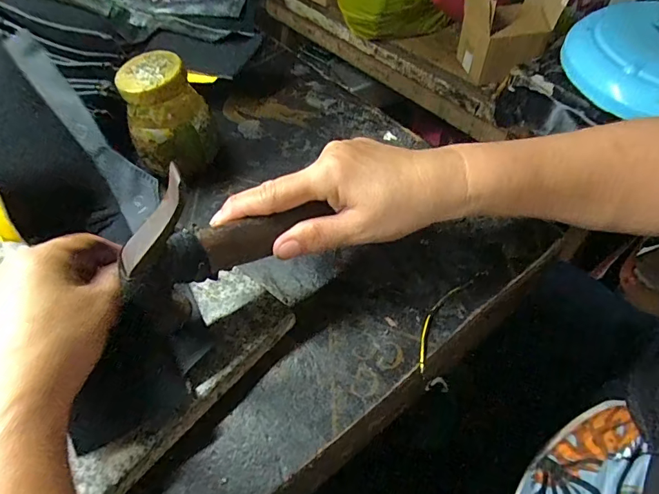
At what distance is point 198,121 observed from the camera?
369 millimetres

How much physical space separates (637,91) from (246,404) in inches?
23.47

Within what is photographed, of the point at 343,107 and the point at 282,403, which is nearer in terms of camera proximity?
the point at 282,403

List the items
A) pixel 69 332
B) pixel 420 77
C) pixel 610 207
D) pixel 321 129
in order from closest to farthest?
pixel 69 332 < pixel 610 207 < pixel 321 129 < pixel 420 77

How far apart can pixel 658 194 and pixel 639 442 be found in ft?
0.56

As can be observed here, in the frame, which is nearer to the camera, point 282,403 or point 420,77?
point 282,403

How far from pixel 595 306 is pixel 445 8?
818 mm

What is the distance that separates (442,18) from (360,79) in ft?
0.91

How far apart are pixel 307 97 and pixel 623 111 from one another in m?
0.42

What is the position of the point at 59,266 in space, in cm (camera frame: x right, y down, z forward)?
(-14.3, 1.0, 22.6)

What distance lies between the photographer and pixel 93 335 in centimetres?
21.7

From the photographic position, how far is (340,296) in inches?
12.30

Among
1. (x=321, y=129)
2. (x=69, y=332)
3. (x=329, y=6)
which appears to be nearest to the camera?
(x=69, y=332)

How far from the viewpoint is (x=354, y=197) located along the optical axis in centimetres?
25.5

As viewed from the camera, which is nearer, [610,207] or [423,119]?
[610,207]

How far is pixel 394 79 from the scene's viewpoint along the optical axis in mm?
1069

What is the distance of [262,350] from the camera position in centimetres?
27.8

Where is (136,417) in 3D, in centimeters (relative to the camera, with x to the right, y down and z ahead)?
(-11.2, 9.9, 24.8)

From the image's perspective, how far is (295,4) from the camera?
1272mm

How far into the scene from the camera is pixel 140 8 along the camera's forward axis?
1.667 feet

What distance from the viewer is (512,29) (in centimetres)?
84.1

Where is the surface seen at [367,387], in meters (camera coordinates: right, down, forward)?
(0.024, 0.089, 0.271)

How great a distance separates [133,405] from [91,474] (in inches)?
1.52
